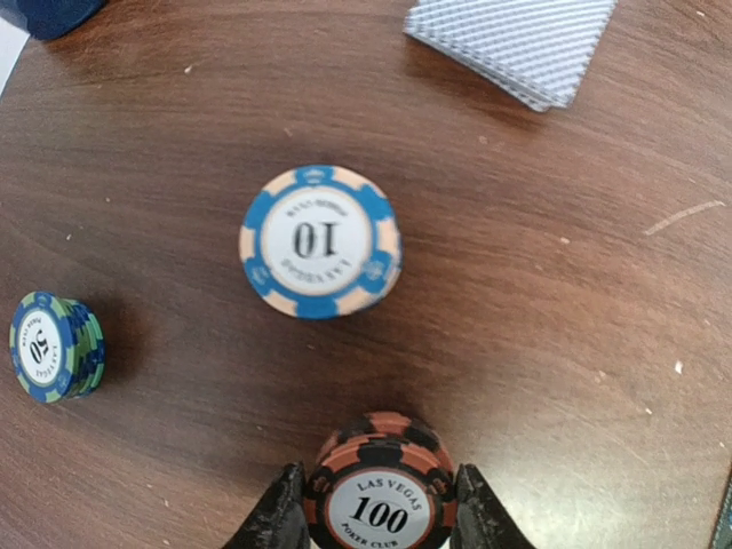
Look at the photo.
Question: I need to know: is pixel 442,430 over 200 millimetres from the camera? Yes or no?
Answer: no

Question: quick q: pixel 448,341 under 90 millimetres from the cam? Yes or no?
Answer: no

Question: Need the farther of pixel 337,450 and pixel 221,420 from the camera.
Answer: pixel 221,420

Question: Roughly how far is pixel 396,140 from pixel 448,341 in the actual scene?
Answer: 70 millimetres

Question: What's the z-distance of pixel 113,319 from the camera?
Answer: 124 millimetres

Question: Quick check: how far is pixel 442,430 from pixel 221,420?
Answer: 75 millimetres

